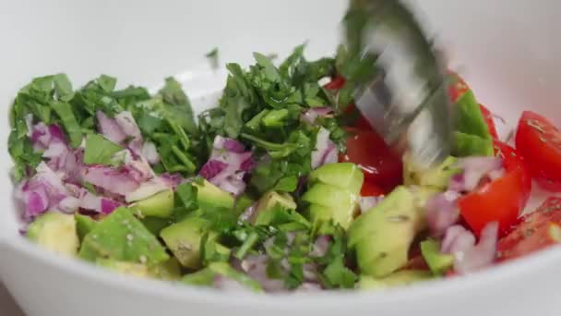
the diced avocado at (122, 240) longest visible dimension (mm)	24
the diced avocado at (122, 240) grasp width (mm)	16
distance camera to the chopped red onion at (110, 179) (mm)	384
